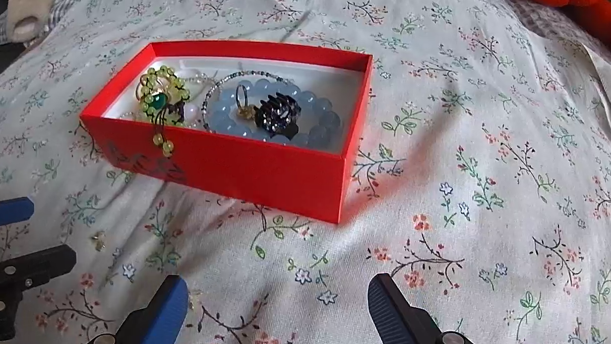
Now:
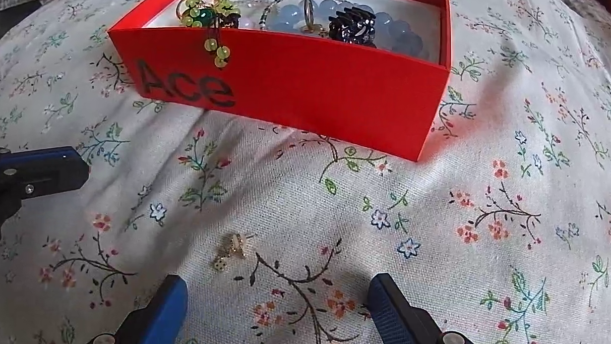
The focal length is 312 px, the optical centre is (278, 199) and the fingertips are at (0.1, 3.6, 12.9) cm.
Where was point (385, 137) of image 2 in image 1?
[308, 206]
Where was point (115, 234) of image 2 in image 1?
[97, 289]
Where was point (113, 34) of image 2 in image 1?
[84, 118]
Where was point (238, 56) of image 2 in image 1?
[181, 147]
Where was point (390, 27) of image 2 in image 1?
[314, 105]
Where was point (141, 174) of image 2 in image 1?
[115, 238]
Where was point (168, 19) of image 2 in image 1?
[128, 101]
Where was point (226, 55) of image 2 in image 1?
[170, 148]
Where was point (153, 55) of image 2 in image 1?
[116, 140]
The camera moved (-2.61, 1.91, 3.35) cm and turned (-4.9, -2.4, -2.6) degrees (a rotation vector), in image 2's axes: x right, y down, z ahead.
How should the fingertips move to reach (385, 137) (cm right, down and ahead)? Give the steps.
Same point in image 1: (308, 206)
Lens distortion: too large to triangulate
Depth ≈ 13.5 cm
Right of the camera ≈ 4.9 cm
Down from the camera ≈ -2.8 cm
From the fingertips = (right, down, depth) - fingertips = (4.9, -2.8, 13.5) - (0.1, 3.6, 12.9) = (4.8, -6.4, 0.6) cm
Would the fingertips close on that exact spot? no
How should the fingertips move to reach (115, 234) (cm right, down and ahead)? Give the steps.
Same point in image 1: (97, 289)
Lens distortion: too large to triangulate
Depth ≈ 13.9 cm
Right of the camera ≈ -8.1 cm
Down from the camera ≈ 1.8 cm
From the fingertips = (right, down, depth) - fingertips = (-8.1, 1.8, 13.9) - (0.1, 3.6, 12.9) = (-8.2, -1.8, 1.0) cm
Would the fingertips close on that exact spot? no
